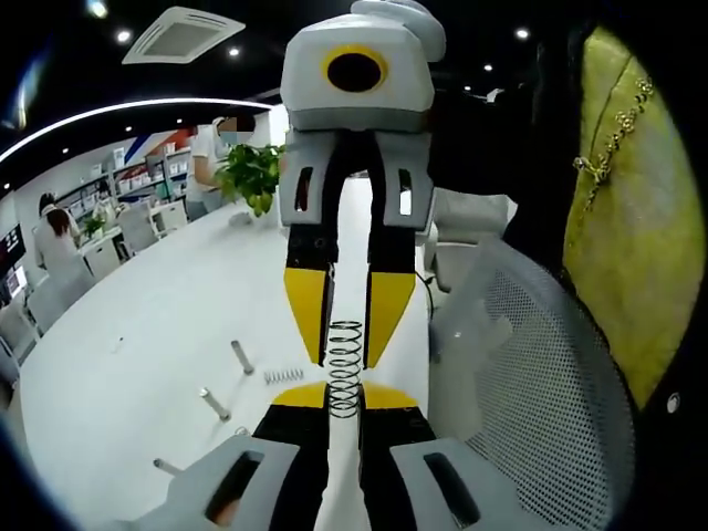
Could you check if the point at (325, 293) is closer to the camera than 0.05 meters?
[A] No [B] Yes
[A]
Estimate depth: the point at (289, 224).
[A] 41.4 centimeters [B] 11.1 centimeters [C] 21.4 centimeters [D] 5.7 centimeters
[B]
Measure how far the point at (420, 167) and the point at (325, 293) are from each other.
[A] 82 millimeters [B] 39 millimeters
[A]
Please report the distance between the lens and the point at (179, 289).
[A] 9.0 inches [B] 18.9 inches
[B]
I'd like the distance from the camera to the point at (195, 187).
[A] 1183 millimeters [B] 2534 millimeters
[A]
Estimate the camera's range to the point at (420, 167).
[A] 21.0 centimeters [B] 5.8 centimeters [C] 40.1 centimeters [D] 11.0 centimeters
[D]
